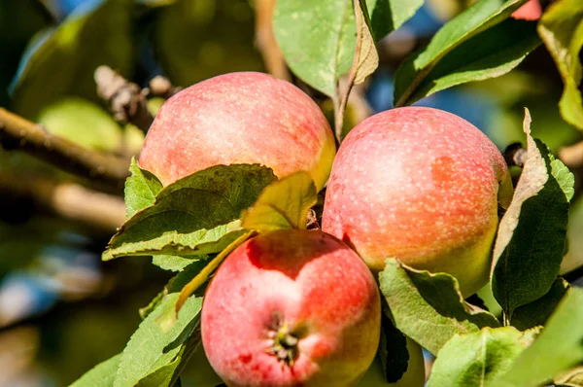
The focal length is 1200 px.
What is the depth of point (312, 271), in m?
0.378
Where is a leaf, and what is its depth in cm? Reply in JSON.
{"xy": [532, 230], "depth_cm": 41.9}
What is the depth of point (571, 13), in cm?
48.1
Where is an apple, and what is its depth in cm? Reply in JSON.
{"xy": [238, 128], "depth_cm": 42.0}
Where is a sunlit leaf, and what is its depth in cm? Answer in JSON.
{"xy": [428, 305], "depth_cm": 39.5}
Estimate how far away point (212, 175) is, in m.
0.400
